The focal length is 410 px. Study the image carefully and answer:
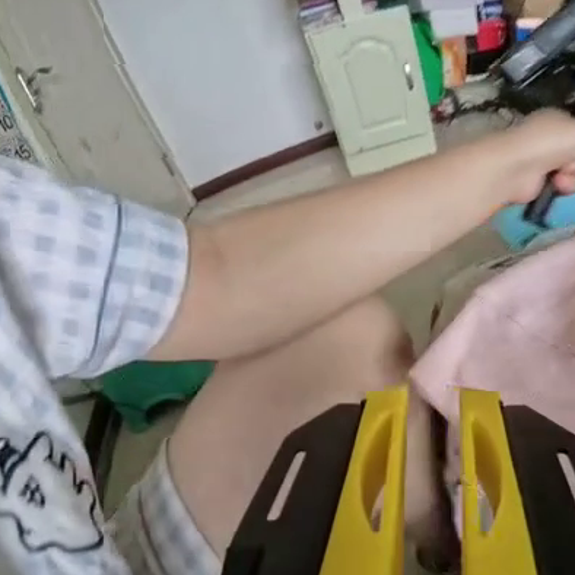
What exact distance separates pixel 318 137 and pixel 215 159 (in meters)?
0.64

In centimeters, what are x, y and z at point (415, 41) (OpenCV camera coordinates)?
(43.7, -105.7, 159.5)

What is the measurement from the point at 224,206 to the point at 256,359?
7.661ft

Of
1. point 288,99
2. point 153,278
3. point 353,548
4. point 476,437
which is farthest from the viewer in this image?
point 288,99

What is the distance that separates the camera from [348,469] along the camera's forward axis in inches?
3.34

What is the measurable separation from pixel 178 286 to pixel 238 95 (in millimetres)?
2463

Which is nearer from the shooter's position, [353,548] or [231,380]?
[353,548]

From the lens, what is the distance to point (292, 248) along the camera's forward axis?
248mm

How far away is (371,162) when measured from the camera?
1.93 metres

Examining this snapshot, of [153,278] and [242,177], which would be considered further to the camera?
[242,177]

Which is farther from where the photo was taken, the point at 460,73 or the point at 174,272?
the point at 460,73

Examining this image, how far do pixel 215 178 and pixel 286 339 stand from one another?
260.3cm

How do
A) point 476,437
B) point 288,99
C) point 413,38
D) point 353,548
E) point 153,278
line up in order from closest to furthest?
point 353,548 → point 476,437 → point 153,278 → point 413,38 → point 288,99

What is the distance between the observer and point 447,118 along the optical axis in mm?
2238

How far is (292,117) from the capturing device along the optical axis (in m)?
2.49

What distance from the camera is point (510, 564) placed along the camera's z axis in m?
0.05

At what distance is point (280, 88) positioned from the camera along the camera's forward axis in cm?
238.6

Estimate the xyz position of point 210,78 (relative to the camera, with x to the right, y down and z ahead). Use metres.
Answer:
(-0.497, -1.197, 2.357)

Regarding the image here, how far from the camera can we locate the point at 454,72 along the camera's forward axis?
6.148ft

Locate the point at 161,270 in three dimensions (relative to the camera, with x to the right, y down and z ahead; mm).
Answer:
(-69, -11, 233)

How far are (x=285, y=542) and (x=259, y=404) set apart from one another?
0.613 feet

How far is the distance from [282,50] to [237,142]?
60.1 centimetres

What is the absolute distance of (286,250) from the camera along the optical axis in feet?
0.81
